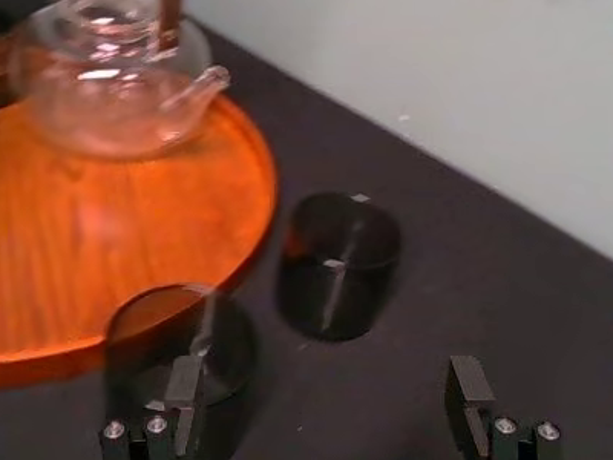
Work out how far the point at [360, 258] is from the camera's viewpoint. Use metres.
Somewhere near 0.385 m.
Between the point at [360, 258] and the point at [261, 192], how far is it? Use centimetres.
9.5 cm
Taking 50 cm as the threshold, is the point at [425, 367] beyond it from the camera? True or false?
false
